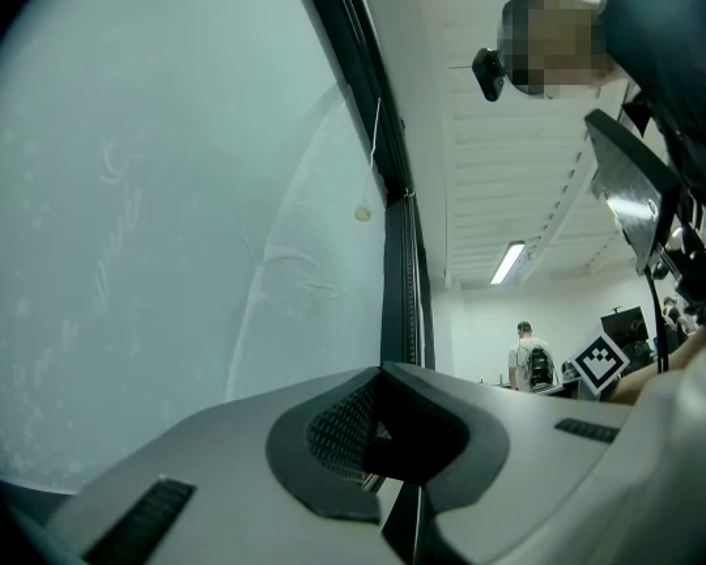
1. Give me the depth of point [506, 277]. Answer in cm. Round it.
About 272 cm
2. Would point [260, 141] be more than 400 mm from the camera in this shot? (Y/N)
N
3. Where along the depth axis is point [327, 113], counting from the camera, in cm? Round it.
About 29 cm
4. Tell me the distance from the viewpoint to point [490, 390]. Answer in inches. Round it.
About 3 in
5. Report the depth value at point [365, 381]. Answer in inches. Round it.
About 4 in
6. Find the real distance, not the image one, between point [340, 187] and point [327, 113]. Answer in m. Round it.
About 0.14 m
